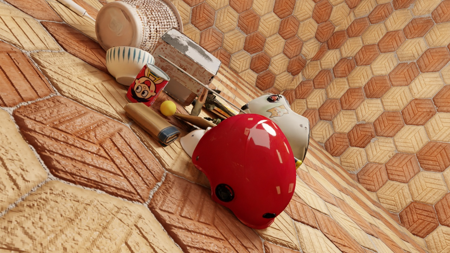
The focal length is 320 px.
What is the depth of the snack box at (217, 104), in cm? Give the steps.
Edges: (208, 94), (233, 115)
True size ≈ 12.0 cm
Size in the image = sqrt((233 - 208)^2 + (115 - 94)^2) = 33 px
Depth = focal length * true size / size in the image = 320 * 12.0 / 33 = 116.4 cm
